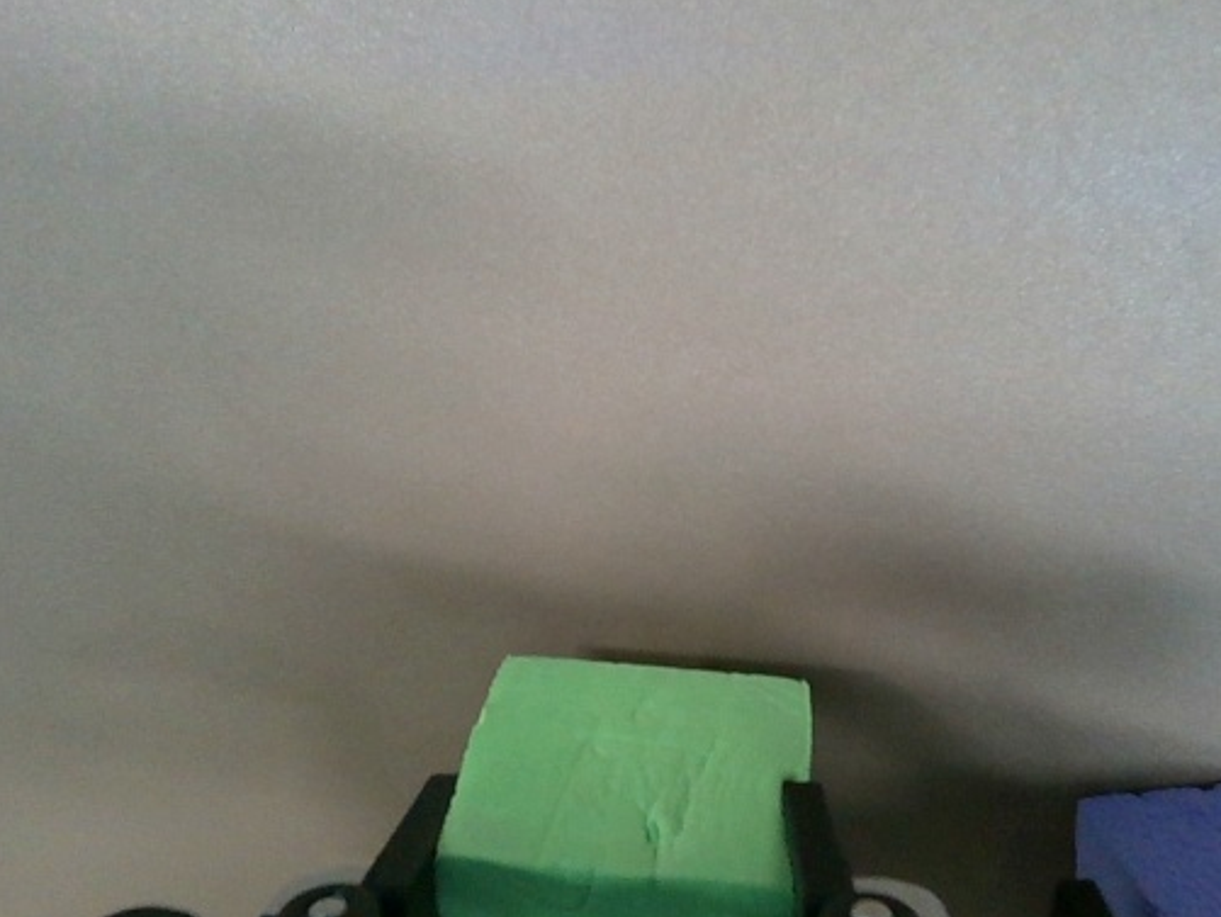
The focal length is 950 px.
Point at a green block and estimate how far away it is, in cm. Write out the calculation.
Position in the image: (614, 867)
Opposite edges: (439, 863), (791, 886)
Span in the image = √((791 - 439)² + (886 - 863)²) = 353 px
Actual span ≈ 4.9 cm
Depth = focal length × actual span / span in the image = 950 × 4.9 / 353 = 13.2 cm
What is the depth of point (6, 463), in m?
0.20
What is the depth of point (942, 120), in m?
0.18
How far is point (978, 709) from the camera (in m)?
0.21
